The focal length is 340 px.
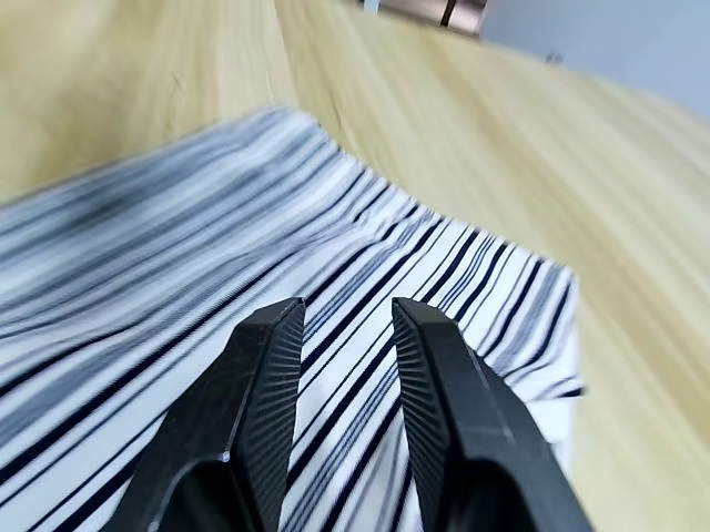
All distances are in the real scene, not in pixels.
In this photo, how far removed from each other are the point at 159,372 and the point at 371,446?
84 mm

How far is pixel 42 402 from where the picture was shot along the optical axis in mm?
109

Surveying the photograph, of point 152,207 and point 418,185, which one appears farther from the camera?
point 418,185

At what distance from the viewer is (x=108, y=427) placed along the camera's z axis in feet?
0.36

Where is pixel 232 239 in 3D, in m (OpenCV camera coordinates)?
(-0.063, -0.023, 0.174)

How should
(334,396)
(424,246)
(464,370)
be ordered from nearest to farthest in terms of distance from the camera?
1. (464,370)
2. (334,396)
3. (424,246)

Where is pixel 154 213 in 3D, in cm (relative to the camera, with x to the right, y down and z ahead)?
(-10.1, -3.6, 17.1)

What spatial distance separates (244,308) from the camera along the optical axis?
15.2 cm

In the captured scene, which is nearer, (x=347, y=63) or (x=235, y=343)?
(x=235, y=343)

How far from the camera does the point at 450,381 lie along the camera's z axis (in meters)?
0.06

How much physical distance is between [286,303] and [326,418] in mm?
57

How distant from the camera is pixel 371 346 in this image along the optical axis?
0.505ft

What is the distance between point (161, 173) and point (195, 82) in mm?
110

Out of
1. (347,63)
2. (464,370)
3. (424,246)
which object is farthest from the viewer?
(347,63)

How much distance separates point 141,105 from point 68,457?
0.693 feet

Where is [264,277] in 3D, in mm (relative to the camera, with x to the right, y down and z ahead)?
(-44, -4, 164)

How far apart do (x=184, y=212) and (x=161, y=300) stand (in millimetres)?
55

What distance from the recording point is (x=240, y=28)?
334 millimetres

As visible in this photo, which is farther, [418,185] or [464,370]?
[418,185]

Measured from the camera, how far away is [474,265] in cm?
21.1

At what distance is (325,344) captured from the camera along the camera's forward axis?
0.15 meters

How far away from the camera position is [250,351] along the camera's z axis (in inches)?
2.66
